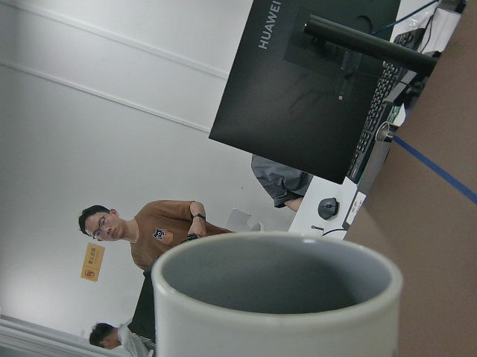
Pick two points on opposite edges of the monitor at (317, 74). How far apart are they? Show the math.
True span ~ 31.1 cm
Endpoints: (238, 49), (373, 93)
Span in the image = sqrt((373 - 238)**2 + (93 - 49)**2) = 142 px
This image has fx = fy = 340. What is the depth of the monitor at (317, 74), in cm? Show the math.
Distance = focal length * true span / span in the image = 340 * 31.1 / 142 = 74.5 cm
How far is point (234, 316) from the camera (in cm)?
9.2
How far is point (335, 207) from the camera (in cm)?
108.5
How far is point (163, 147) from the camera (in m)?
2.690
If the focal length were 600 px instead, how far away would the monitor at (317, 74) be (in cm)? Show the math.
Distance = focal length * true span / span in the image = 600 * 31.1 / 142 = 131.4 cm
